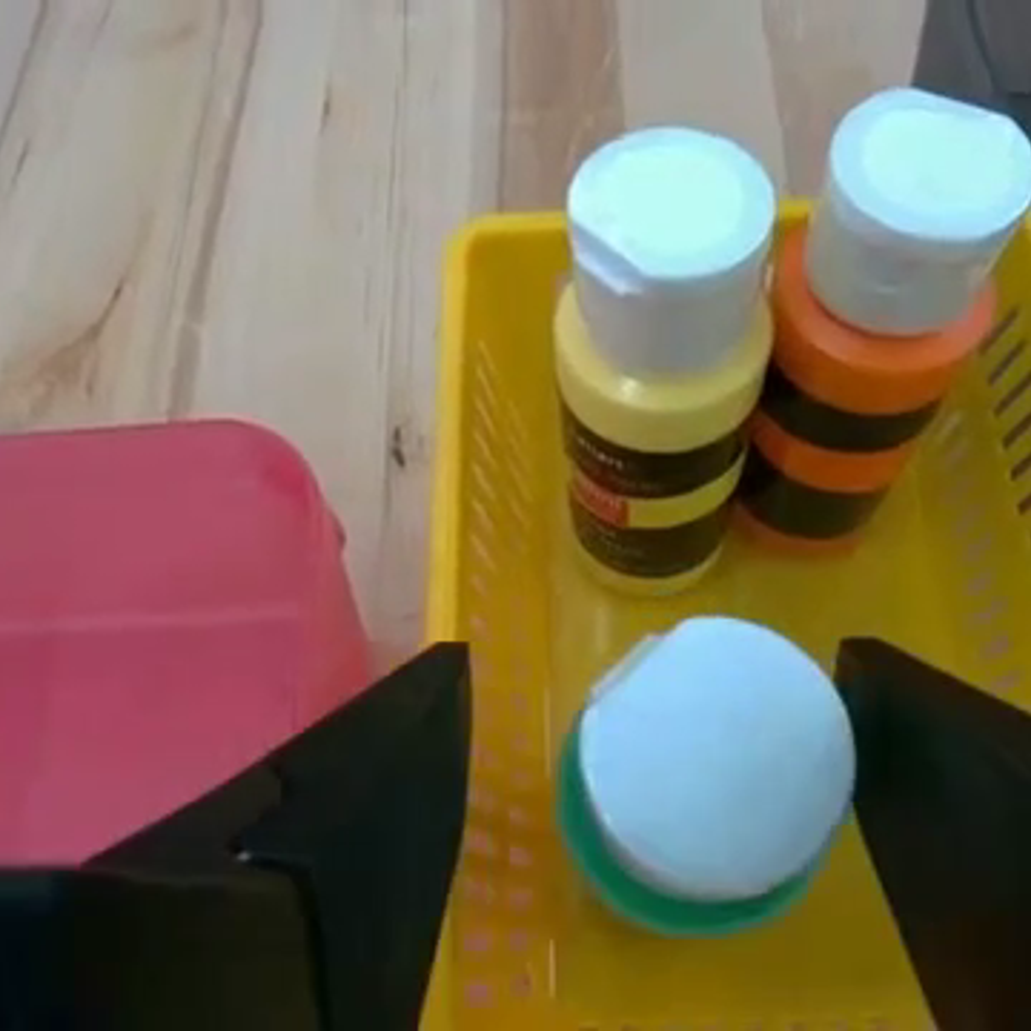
(1) Cropping away the half of the image with the white-capped green paint bottle at x=711, y=774, which half would be kept, left or right?
Solution: Left
(2) With pixel columns counted from the left edge, is the white-capped green paint bottle at x=711, y=774's column minus the centre column negative or positive?
Solution: Positive
